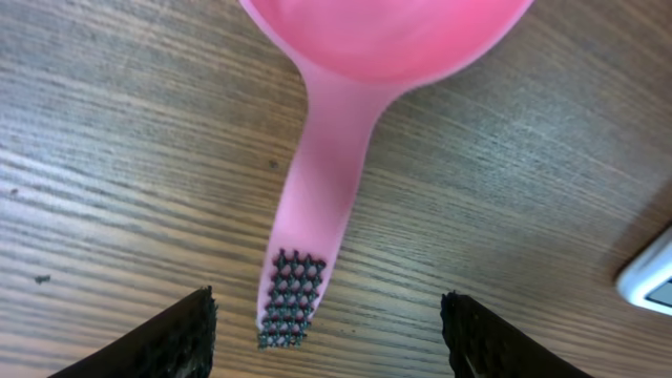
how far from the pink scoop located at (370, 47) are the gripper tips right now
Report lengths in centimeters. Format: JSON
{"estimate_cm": 7.6}
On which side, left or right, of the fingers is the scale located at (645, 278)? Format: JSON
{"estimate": "right"}
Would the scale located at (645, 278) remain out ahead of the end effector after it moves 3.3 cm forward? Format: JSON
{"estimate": true}
